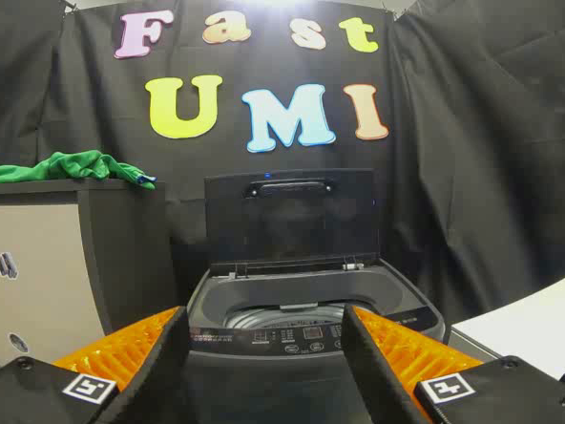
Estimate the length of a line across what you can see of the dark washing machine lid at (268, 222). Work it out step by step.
True size ≈ 36.0 cm
Endpoints: (206, 225), (377, 217)
Size in pixels = √((377 − 206)² + (225 − 217)²) = 171 px
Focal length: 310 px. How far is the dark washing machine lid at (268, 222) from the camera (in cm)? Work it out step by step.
Depth = focal length × true size / size in pixels = 310 × 36.0 / 171 = 65.3 cm
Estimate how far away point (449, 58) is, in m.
1.078
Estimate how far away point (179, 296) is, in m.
1.093
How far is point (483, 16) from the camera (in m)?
0.827
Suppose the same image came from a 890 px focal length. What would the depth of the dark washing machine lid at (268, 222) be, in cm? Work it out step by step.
Depth = focal length × true size / size in pixels = 890 × 36.0 / 171 = 187.4 cm
